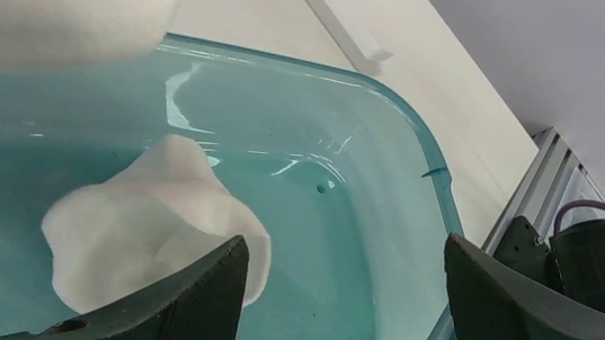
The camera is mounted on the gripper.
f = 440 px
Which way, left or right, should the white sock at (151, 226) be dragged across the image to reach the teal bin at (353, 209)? right
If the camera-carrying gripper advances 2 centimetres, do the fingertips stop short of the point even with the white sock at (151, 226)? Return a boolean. true
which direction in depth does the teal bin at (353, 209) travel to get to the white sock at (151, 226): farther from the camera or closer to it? closer
